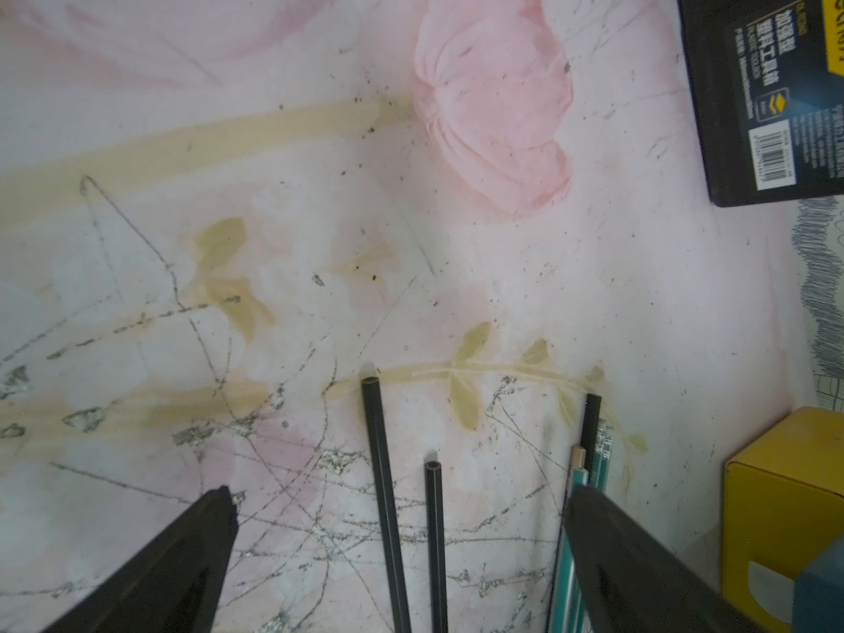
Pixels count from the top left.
The yellow lowest drawer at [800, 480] lies roughly 37 cm from the fingertips.
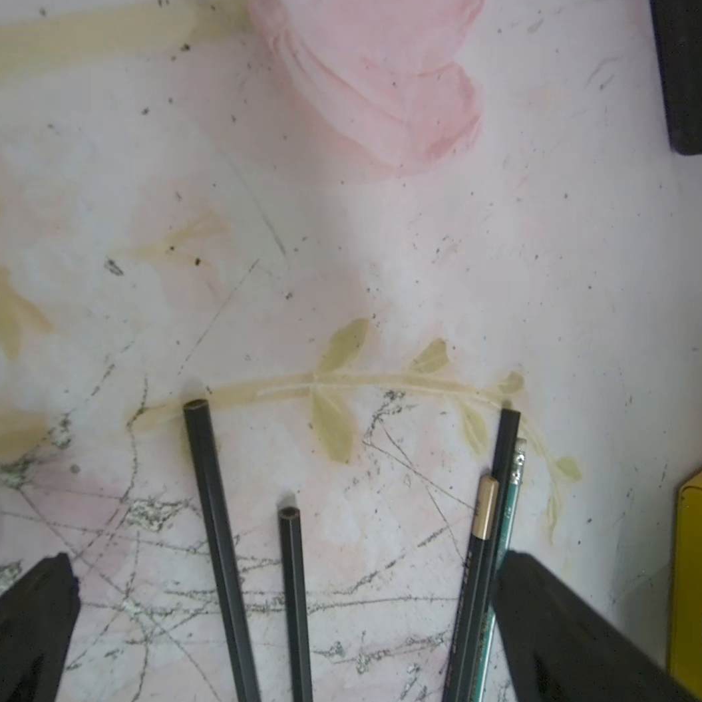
The plain black pencil at [461, 673] lies roughly 16 cm from the fingertips.
